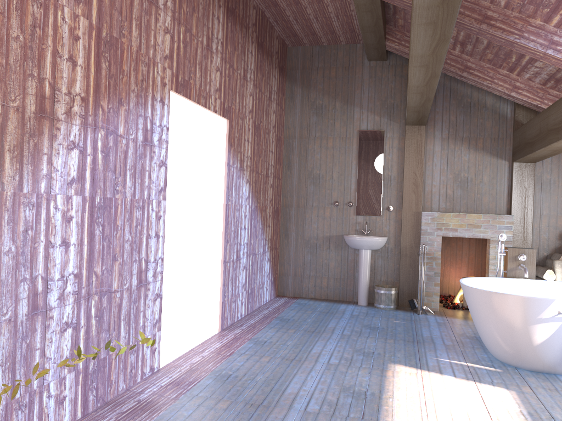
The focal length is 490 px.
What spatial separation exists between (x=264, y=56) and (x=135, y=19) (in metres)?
2.95

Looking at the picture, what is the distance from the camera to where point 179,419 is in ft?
9.39

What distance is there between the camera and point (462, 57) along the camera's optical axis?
19.2ft

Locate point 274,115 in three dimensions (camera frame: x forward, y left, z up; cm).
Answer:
(657, 9, 129)

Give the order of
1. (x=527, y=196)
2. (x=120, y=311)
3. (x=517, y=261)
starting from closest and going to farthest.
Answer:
(x=120, y=311) < (x=517, y=261) < (x=527, y=196)

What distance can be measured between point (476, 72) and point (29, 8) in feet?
16.4

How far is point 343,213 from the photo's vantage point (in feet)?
22.6

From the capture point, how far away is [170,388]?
335 centimetres

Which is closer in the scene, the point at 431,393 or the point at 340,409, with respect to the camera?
the point at 340,409

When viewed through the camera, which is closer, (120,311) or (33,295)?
(33,295)

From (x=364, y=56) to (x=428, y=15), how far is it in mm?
4037

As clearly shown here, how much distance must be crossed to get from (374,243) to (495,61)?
2.60 metres

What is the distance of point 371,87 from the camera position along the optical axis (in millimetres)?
6801

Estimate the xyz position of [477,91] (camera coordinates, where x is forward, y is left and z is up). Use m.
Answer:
(6.47, -2.62, 1.58)

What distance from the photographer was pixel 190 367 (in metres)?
3.81

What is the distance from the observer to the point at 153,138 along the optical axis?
352 centimetres

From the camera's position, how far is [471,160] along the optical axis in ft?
21.3

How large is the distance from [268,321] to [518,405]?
278 centimetres

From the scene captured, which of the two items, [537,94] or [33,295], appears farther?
[537,94]

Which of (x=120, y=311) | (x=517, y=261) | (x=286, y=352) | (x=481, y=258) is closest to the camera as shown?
(x=120, y=311)

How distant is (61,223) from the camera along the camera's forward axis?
2616 millimetres

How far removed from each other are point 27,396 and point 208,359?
175 centimetres

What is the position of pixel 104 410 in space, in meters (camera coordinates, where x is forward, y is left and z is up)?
(2.95, 1.07, -1.21)
